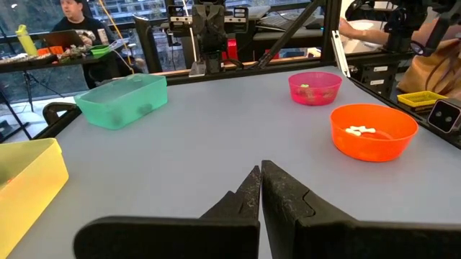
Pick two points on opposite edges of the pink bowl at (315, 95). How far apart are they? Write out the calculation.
True span ≈ 10.5 cm
Opposite edges: (289, 88), (339, 88)
Apparent span = 339 − 289 = 50 px
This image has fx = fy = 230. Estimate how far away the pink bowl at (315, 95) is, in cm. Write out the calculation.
Depth = focal length × true span ÷ apparent span = 230 × 10.5 ÷ 50 = 48.3 cm
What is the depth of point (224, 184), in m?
0.328
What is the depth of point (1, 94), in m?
2.858
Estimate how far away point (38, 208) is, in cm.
30.7
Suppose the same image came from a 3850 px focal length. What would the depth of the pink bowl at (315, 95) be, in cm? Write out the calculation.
Depth = focal length × true span ÷ apparent span = 3850 × 10.5 ÷ 50 = 808.5 cm
